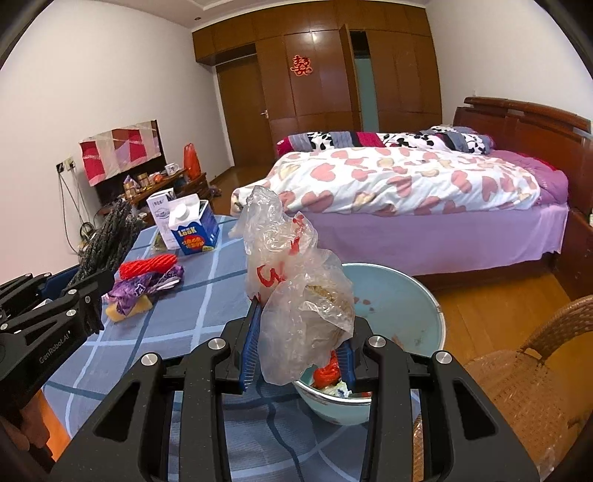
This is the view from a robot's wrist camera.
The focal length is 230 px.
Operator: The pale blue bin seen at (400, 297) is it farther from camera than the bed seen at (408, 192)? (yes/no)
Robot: No.
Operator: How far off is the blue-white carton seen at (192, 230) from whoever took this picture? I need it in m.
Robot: I'd say 0.410 m.
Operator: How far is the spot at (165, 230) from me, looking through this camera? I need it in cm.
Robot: I'd say 44.4 cm.
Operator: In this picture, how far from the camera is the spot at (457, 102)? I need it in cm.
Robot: Approximately 206.4 cm.
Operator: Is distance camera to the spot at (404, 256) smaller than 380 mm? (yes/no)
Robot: No.
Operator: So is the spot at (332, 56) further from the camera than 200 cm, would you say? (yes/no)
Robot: Yes.
